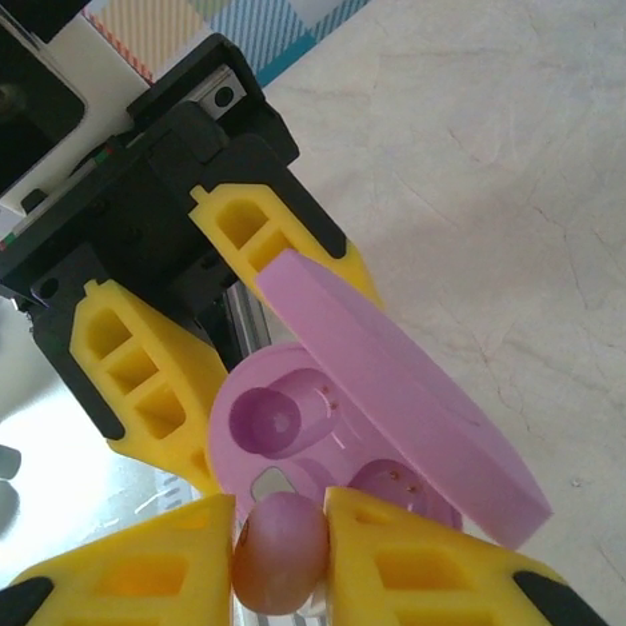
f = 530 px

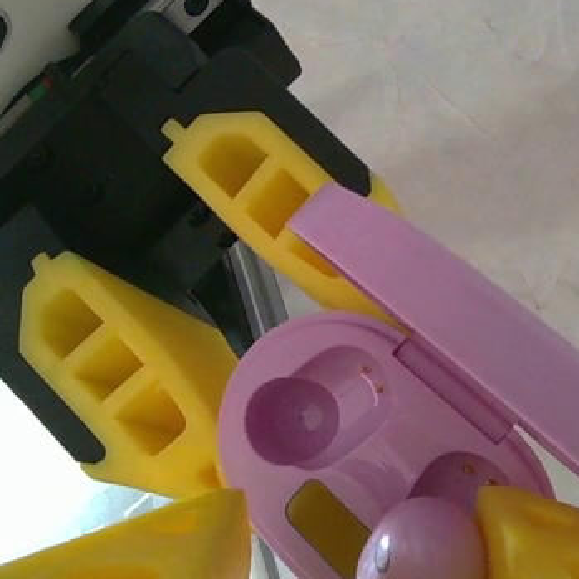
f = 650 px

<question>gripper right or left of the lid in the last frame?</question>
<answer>left</answer>
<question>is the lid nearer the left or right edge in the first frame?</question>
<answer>right</answer>
